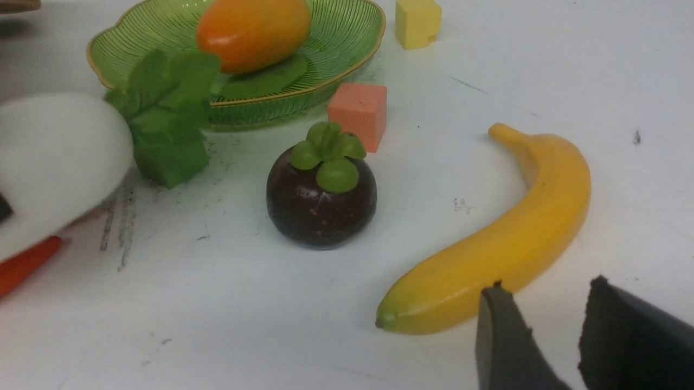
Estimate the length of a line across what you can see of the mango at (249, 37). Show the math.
Physical size ≈ 10.3 cm
Edge pixels: (197, 37), (308, 37)
Size in the image = 308 − 197 = 111 px
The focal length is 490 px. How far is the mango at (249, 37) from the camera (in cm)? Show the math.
Depth = focal length × physical size ÷ size in the image = 490 × 10.3 ÷ 111 = 45.5 cm
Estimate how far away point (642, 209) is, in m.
0.31
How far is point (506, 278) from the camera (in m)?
0.24
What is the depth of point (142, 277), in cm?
28.0
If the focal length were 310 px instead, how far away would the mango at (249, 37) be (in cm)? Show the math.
Depth = focal length × physical size ÷ size in the image = 310 × 10.3 ÷ 111 = 28.8 cm
